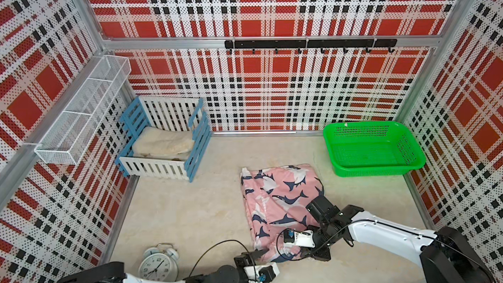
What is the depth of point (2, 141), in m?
0.573
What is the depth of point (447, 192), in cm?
92.1
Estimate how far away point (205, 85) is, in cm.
109.6
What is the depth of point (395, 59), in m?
0.993
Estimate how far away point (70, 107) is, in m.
0.724
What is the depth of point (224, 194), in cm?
102.8
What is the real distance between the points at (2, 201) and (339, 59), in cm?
107.1
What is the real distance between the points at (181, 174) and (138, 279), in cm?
56.4
